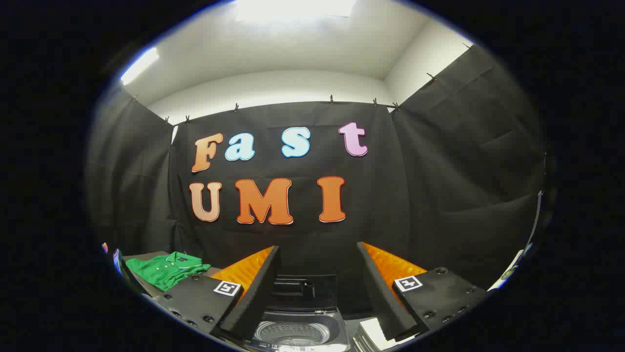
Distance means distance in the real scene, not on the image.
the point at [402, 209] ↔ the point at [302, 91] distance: 80.2 inches.
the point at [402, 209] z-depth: 38.4 inches.
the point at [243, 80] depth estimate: 71.6 inches.
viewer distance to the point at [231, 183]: 40.0 inches.
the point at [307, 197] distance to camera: 39.5 inches.
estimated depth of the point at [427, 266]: 27.9 inches.
